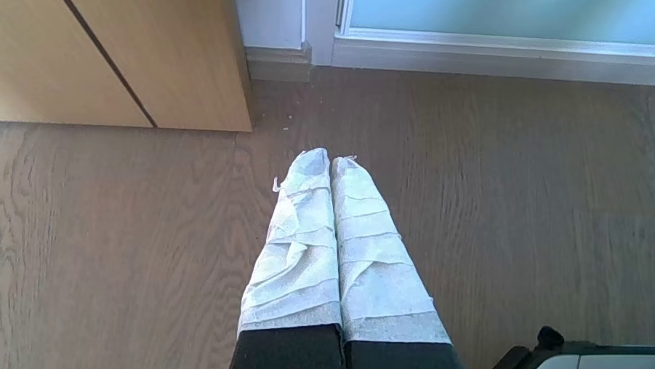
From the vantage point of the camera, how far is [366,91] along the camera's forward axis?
30.89 inches

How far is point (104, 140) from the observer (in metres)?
0.718

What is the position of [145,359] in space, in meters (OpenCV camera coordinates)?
(-0.252, 0.242, 0.633)

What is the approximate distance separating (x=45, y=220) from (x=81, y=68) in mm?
263

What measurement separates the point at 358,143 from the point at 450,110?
0.531ft

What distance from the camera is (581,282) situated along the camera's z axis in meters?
0.718

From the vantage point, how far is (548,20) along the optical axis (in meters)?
0.704

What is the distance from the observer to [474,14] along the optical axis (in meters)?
0.695

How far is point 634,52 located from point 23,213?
0.960 meters

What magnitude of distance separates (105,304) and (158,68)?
34.4cm

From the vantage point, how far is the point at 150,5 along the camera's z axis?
1.454 ft

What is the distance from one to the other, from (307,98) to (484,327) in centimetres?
43.2

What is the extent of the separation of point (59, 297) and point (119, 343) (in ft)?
0.366

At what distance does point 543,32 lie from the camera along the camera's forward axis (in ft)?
2.400

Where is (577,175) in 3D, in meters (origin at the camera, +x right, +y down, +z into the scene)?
(0.382, -0.013, 0.769)

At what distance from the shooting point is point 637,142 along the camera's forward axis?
0.793m

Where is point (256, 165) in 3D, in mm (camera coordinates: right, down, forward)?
(-110, -30, 730)

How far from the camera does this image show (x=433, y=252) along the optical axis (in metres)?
0.715
